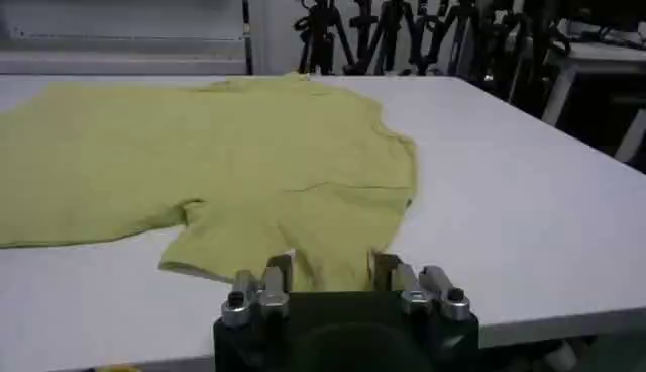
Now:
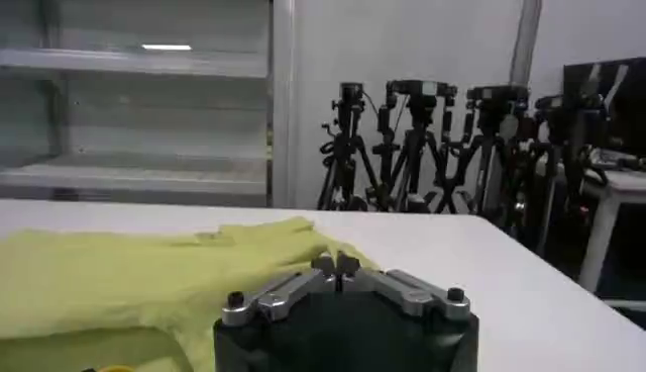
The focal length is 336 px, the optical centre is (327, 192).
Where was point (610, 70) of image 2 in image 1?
out of view
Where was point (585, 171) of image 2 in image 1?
[552, 41]
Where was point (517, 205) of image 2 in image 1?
[486, 77]
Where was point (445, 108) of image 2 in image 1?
out of view
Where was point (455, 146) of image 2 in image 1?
[431, 19]
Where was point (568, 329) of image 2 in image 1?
[525, 143]
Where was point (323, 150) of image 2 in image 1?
[297, 26]
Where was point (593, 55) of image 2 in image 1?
out of view
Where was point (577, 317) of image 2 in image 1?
[532, 137]
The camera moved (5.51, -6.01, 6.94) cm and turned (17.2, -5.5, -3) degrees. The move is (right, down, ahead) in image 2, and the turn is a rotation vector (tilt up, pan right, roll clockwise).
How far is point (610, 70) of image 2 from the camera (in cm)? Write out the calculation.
Match in image 1: out of view, so can't triangulate
Estimated depth: about 130.7 cm
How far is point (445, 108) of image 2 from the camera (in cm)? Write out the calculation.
Match in image 1: out of view, so can't triangulate
Estimated depth: about 128.6 cm
